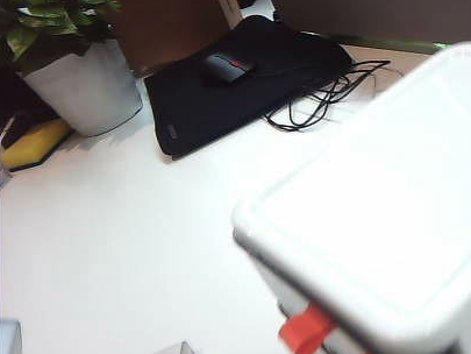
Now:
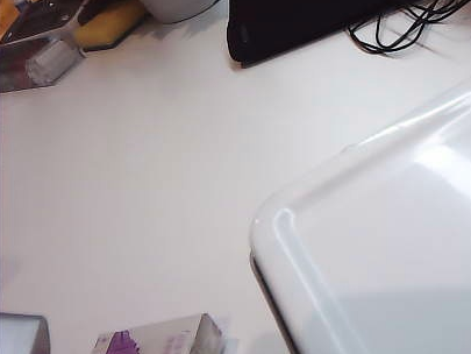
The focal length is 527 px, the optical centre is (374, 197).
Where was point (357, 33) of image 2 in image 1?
[273, 118]
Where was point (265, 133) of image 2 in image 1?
[206, 206]
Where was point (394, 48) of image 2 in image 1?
[306, 124]
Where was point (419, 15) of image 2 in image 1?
[322, 98]
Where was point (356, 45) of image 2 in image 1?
[274, 128]
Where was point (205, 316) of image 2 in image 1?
[184, 343]
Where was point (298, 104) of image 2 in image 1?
[231, 179]
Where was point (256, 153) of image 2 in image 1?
[201, 223]
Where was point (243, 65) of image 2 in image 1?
[175, 158]
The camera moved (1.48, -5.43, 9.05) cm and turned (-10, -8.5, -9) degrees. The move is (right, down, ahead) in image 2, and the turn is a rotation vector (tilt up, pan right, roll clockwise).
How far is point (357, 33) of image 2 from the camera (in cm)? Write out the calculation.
In image 1: (273, 118)
Lens distortion: small
Corrected for the turn = (273, 118) rotated by (10, 8.5, 9) degrees = (371, 13)
Disparity in y = 13 - 33 = -20 px
Pixels from centre = 13 - 197 = -184 px
Depth = (focal length · move down - pixels from centre · move ahead) / disparity = (527 · (-5.43) - (-184) · 9.05) / (-20) = (-2861.61 - (-1665.2)) / (-20) = -1196.41 / (-20) = 59.8 cm
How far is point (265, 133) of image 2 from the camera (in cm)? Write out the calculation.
In image 1: (206, 206)
Lens distortion: small
Corrected for the turn = (206, 206) rotated by (10, 8.5, 9) degrees = (295, 95)
Disparity in y = 95 - 133 = -38 px
Pixels from centre = 95 - 197 = -102 px
Depth = (focal length · move down - pixels from centre · move ahead) / disparity = (527 · (-5.43) - (-102) · 9.05) / (-38) = (-2861.61 - (-923.1)) / (-38) = -1938.51 / (-38) = 51.0 cm
